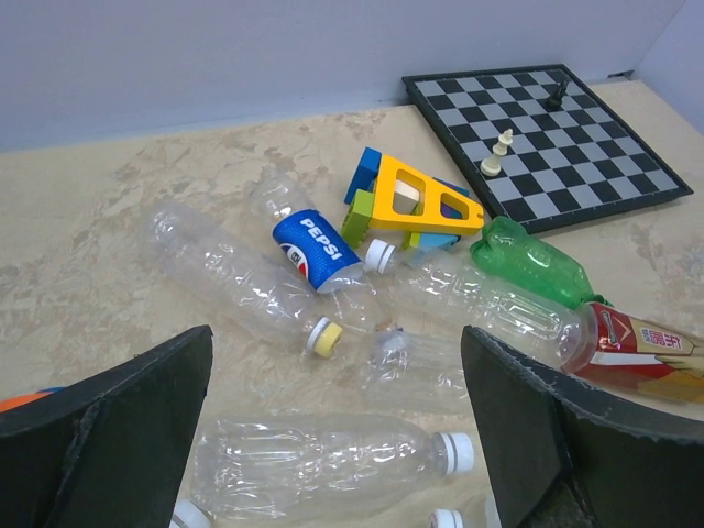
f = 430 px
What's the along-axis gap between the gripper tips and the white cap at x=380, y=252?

Still 21.2 centimetres.

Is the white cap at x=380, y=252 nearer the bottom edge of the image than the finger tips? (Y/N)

N.

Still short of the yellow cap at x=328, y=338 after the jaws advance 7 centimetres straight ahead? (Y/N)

Y

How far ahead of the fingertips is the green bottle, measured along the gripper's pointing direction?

Around 21.7 centimetres forward.

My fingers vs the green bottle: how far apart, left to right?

Estimate: 15.9 centimetres right.

